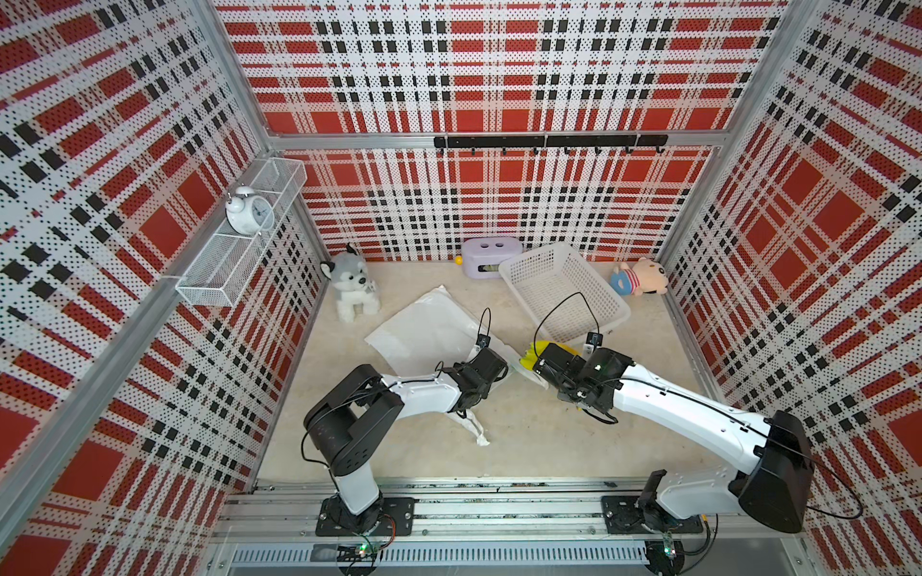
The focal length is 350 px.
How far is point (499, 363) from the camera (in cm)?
73.9
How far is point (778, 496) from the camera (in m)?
0.398
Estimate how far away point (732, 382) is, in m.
0.935
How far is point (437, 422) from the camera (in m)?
0.880
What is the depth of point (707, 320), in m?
1.044
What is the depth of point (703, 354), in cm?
106.2
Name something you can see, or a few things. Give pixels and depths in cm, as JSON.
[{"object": "pink pig plush toy", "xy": [644, 276], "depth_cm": 110.5}]
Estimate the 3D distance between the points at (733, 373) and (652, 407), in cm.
62.0
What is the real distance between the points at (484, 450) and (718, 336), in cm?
72.9
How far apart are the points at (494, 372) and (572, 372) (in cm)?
19.7
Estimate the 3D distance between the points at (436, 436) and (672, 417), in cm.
56.8
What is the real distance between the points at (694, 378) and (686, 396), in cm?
58.5
